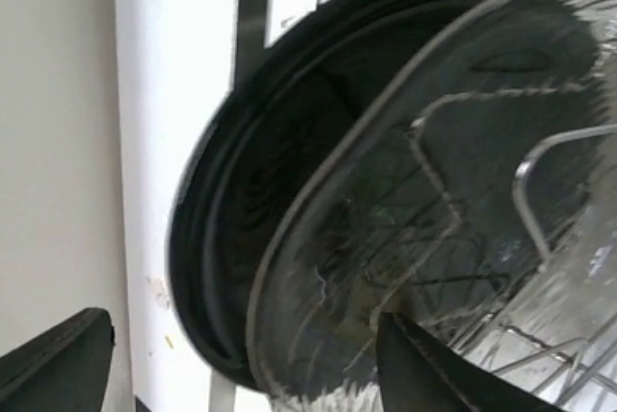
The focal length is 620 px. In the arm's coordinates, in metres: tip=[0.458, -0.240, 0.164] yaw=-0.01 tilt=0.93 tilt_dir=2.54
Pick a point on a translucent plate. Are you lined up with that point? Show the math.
Translucent plate: at (480, 185)
Going straight down, the gripper lands at: (290, 302)
Error right in the image: about 0.012 m
Error up in the image: about 0.019 m
Image right, in the arm's axes = (cos(yaw), sin(yaw)) = (cos(-0.01), sin(-0.01)) = (1.000, -0.010)
Image up, in the arm's axes = (-sin(yaw), cos(yaw)) = (0.010, 1.000)
Move = error right * image right + error up * image up = 0.012 * (1.000, -0.010) + 0.019 * (0.010, 1.000) = (0.012, 0.019) m
New position = tip + move = (0.458, -0.240) + (0.012, 0.019) = (0.470, -0.221) m
Length of the move = sqrt(0.012^2 + 0.019^2) = 0.022 m
Lined up (within 0.02 m)? 0.022 >= 0.02, so no
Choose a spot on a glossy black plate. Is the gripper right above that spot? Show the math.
Glossy black plate: at (228, 185)
Going straight down, the gripper lands at: (290, 302)
Error right in the image: about -0.016 m
Error up in the image: about 0.029 m
Image right, in the arm's axes = (cos(yaw), sin(yaw)) = (cos(-0.01), sin(-0.01)) = (1.000, -0.010)
Image up, in the arm's axes = (-sin(yaw), cos(yaw)) = (0.010, 1.000)
Move = error right * image right + error up * image up = -0.016 * (1.000, -0.010) + 0.029 * (0.010, 1.000) = (-0.016, 0.029) m
New position = tip + move = (0.458, -0.240) + (-0.016, 0.029) = (0.442, -0.211) m
Length of the move = sqrt((-0.016)^2 + 0.029^2) = 0.033 m
Lined up (within 0.02 m)? 0.033 >= 0.02, so no
